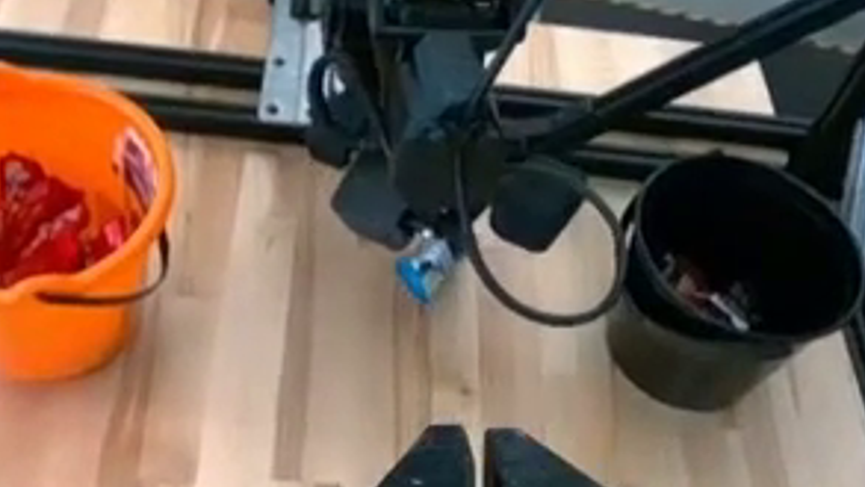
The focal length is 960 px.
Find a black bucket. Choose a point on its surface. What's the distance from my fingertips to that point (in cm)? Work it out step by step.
Where the fingertips would meet: at (480, 468), depth ≈ 11.0 cm
Black bucket: at (727, 216), depth ≈ 65.2 cm
Ahead = object depth - fingertip depth = 65.2 - 11.0 = 54.2 cm
Right of the fingertips ≈ 21.9 cm
Down from the fingertips ≈ -7.6 cm
Straight-line distance = sqrt(ahead^2 + right^2 + down^2) = sqrt(54.2^2 + 21.9^2 + (-7.6)^2) = 58.9 cm
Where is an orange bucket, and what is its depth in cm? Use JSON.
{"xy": [45, 326], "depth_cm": 51.5}
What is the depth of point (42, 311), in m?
0.498
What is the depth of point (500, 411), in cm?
62.3
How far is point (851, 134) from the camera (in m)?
0.727
